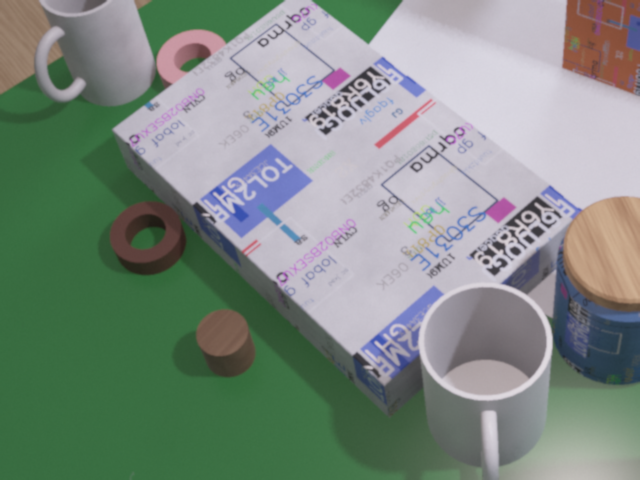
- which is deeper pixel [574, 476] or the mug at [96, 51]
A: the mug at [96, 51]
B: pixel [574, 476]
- A
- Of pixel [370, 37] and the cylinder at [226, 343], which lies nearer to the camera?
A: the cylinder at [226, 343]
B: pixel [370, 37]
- A
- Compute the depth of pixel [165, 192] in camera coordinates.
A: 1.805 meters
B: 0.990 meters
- B
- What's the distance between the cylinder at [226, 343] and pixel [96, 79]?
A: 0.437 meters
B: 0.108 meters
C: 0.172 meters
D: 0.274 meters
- D
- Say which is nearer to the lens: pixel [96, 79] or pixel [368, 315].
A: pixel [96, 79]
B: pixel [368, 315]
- B
